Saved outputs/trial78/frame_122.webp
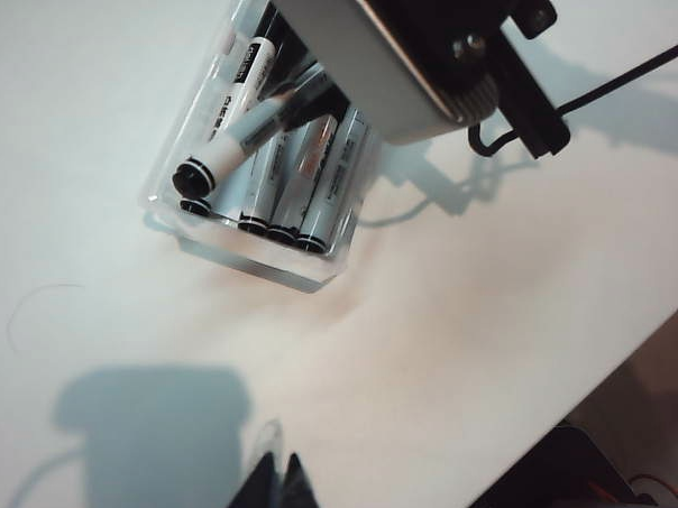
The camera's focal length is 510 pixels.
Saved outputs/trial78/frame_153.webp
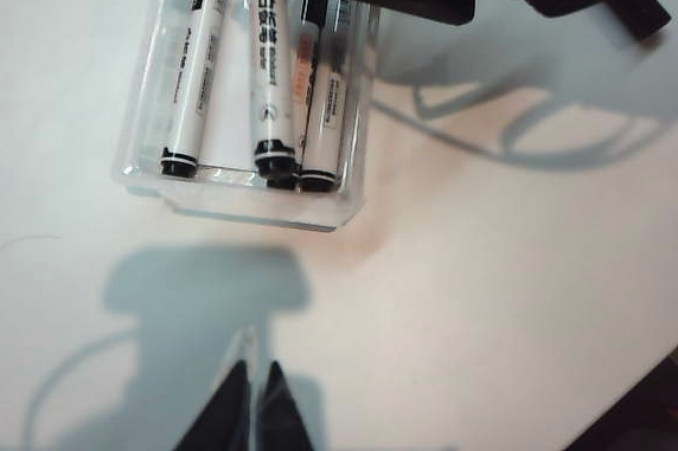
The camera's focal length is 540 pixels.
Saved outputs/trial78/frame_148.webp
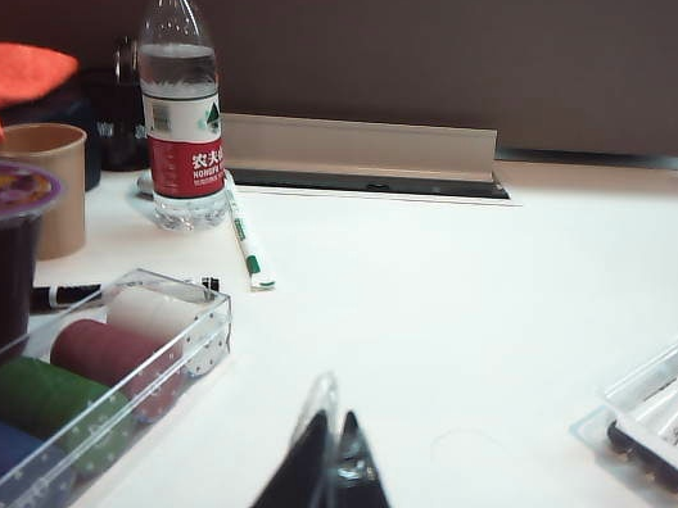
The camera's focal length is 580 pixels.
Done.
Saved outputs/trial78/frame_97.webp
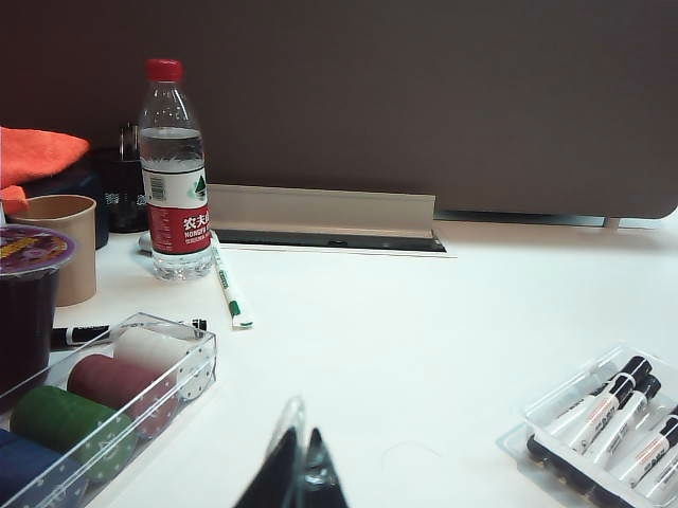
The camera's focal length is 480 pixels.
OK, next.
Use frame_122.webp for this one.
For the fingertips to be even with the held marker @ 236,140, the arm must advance 5.4in.
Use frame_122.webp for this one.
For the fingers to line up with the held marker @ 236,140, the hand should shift 1.1in to the left.
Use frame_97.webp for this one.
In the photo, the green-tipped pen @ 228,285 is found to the left of the gripper.
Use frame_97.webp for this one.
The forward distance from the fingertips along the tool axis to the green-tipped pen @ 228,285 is 14.4in.
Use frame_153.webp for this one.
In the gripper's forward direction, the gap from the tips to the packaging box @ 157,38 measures 7.7in.
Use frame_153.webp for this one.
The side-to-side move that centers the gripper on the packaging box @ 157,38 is 2.6in to the left.
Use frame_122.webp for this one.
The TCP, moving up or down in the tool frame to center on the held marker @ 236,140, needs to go 1.0in up.
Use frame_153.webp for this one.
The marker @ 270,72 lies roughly 5.7in from the fingertips.
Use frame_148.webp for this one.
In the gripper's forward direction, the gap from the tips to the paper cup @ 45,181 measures 9.0in.
